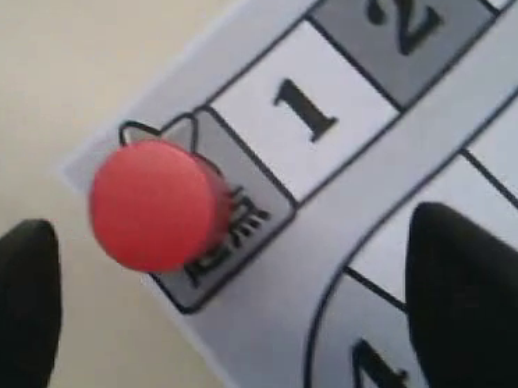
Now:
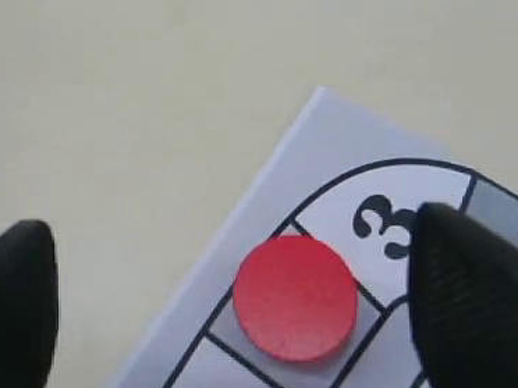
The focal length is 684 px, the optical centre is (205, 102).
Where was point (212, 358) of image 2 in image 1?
out of view
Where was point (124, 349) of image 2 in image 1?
out of view
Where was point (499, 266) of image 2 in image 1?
on the gripper
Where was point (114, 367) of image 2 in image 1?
out of view
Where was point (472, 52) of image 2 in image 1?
out of view
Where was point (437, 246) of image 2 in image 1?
on the gripper
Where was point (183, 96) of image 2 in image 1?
out of view
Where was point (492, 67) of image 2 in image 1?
out of view
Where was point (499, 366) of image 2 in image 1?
on the gripper
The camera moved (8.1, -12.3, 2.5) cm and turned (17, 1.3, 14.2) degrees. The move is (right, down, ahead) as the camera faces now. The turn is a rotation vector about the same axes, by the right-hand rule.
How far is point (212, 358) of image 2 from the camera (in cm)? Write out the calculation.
Same point in image 1: out of view, so can't triangulate
Depth ≈ 23.7 cm
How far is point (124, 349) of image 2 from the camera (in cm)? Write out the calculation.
Same point in image 1: out of view, so can't triangulate
Depth ≈ 24.3 cm
